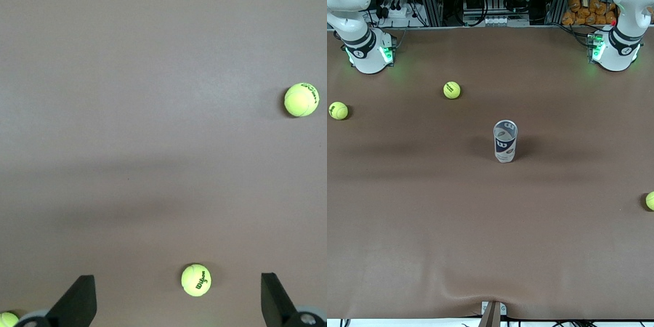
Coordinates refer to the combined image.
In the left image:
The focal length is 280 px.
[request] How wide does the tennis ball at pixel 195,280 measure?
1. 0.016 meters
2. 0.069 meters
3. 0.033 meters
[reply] 2
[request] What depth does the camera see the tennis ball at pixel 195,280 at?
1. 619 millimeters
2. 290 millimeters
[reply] 1
